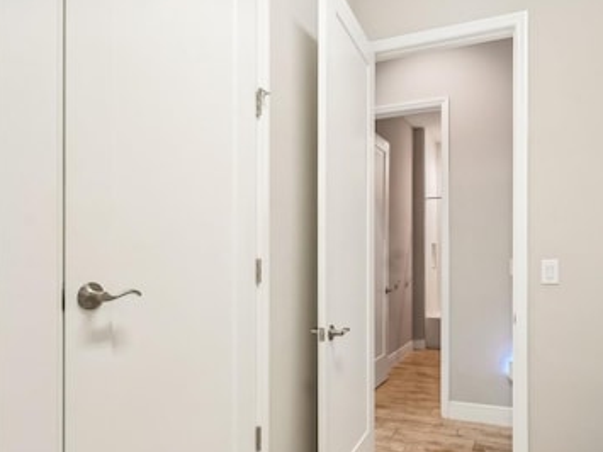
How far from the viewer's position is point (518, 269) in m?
1.95

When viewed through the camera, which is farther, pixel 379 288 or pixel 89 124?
pixel 379 288

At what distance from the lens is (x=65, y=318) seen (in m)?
0.95

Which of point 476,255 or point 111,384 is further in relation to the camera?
point 476,255

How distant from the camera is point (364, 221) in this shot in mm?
2162

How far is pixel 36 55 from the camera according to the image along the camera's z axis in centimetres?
93

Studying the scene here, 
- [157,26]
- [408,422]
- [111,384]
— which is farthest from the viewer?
[408,422]

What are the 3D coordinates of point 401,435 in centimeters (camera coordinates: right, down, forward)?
(69, 142, 264)

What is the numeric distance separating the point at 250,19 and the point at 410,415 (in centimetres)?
279

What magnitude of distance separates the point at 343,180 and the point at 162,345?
107 cm

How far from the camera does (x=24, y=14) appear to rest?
916mm

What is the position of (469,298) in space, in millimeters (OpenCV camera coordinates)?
(1285, 552, 2986)

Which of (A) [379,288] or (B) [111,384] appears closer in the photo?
(B) [111,384]

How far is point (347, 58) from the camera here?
6.45ft

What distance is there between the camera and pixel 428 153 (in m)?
5.30

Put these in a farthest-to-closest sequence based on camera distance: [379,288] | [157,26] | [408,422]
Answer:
[379,288]
[408,422]
[157,26]

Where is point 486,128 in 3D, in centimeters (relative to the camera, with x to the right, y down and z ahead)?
(139, -71, 303)

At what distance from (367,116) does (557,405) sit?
1.74 m

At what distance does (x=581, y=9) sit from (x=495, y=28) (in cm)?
39

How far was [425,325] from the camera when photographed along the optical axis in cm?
504

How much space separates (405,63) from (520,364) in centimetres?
242

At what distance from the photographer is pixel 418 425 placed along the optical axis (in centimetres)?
280

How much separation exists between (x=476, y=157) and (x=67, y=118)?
2.76 m
